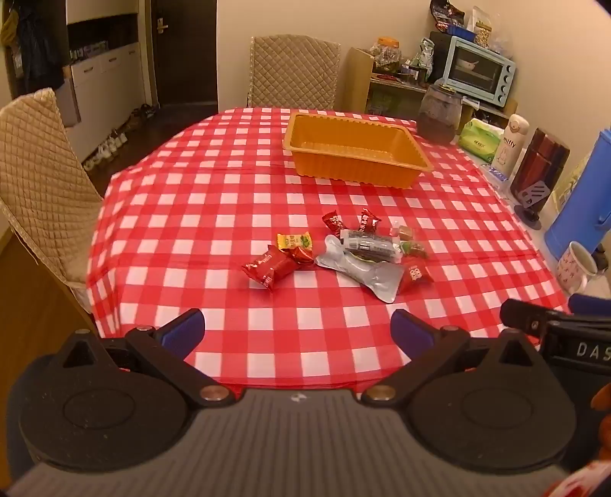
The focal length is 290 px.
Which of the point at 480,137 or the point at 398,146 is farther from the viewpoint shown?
the point at 480,137

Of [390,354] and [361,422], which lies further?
[390,354]

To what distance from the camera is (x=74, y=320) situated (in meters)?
0.83

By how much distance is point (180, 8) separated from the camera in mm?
2093

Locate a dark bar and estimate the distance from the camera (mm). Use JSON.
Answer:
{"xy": [370, 243], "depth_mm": 382}

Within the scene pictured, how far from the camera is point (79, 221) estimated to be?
2.688 ft

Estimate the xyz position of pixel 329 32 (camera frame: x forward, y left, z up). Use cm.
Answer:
(123.4, -17.2, 112.7)

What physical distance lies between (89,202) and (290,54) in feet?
3.62

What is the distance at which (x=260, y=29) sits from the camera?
121.1cm

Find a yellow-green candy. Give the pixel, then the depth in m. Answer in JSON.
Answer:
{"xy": [293, 242], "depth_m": 0.388}

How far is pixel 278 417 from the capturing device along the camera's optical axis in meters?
0.05

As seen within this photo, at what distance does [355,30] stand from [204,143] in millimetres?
1231

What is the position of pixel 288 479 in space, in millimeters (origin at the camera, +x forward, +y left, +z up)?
(36, 1, -40)

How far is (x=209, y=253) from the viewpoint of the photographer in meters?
0.38

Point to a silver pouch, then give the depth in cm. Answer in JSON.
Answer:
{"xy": [363, 272], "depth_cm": 34.9}

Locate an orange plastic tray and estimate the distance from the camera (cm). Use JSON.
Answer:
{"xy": [355, 168], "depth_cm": 49.1}

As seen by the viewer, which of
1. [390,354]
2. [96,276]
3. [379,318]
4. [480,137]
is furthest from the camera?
[480,137]

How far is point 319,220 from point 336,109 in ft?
4.36

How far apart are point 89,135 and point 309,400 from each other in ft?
8.67

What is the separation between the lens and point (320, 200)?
18.77 inches

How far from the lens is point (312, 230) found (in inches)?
16.73
